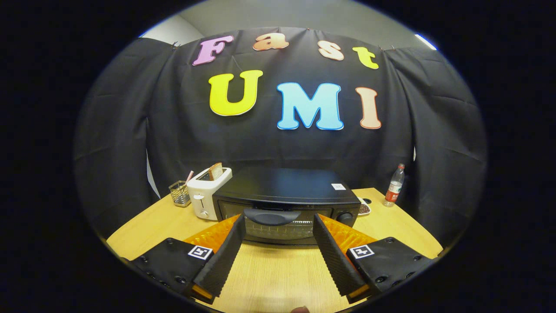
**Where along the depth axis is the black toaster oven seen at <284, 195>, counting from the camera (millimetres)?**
About 311 millimetres from the camera.

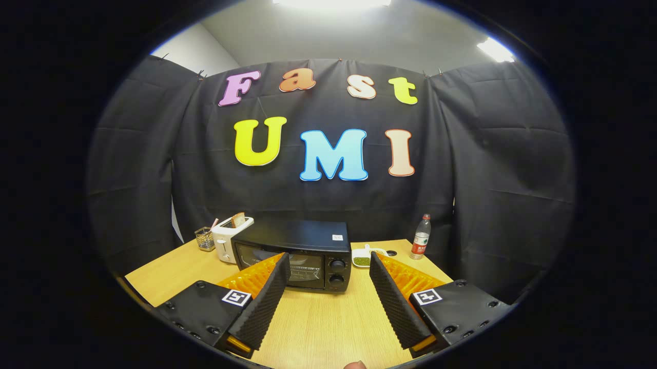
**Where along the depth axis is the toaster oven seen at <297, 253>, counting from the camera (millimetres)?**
About 386 millimetres from the camera.

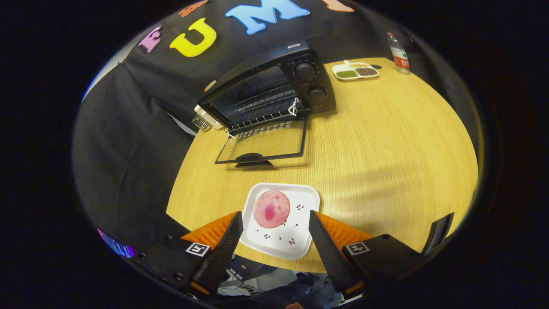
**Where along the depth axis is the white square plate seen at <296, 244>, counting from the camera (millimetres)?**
About 193 millimetres from the camera.

